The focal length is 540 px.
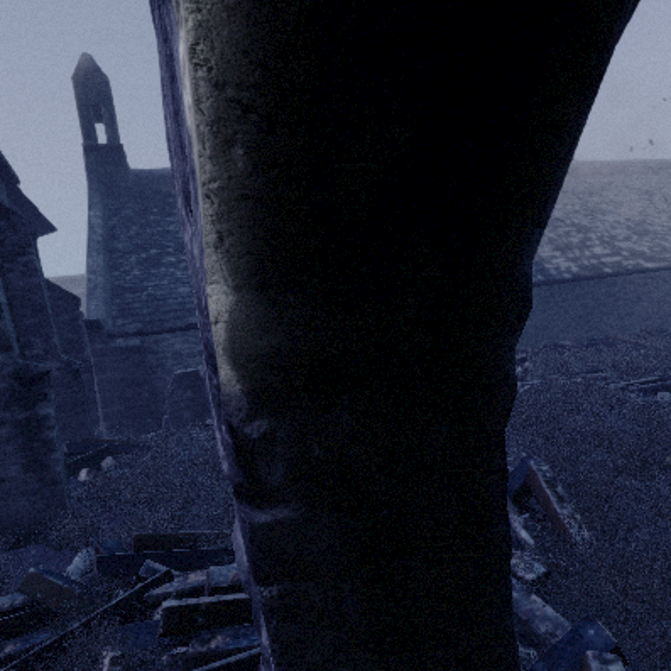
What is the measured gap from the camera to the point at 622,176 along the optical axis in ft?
92.5

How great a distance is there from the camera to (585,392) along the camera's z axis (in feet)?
31.2

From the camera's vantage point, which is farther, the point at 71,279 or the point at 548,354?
the point at 71,279

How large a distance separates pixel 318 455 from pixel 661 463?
17.1 ft

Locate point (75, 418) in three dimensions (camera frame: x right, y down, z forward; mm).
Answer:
(-5146, 1703, 11048)

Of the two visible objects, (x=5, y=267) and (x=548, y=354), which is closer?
(x=5, y=267)

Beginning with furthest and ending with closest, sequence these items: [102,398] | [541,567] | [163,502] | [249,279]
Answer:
[102,398] → [163,502] → [541,567] → [249,279]

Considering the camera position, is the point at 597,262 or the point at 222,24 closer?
the point at 222,24

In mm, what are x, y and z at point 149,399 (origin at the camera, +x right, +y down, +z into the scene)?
(-5004, 1814, 14973)

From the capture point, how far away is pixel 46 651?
3.53 metres

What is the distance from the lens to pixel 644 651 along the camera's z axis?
2.55 metres

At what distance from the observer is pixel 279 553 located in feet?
4.90

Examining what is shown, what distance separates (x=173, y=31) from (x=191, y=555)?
13.9ft

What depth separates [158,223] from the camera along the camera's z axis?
749 inches

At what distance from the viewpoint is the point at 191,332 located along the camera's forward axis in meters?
15.7

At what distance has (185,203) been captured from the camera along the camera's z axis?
2947mm

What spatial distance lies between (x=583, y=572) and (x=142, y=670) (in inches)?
114

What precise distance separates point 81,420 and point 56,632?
7.93 m

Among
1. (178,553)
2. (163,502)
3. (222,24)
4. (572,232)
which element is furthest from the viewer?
(572,232)

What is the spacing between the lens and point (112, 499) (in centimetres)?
789

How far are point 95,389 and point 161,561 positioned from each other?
11317mm

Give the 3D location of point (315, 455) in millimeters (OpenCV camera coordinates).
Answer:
(-54, 345, 1514)

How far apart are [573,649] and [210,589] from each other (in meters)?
2.46
